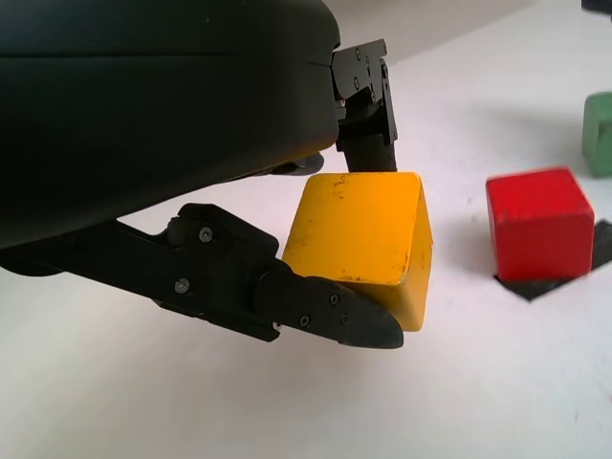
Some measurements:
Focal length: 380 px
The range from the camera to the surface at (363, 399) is 20.6cm.
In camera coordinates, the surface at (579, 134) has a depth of 32.0cm.
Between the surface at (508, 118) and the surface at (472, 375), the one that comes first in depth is the surface at (472, 375).
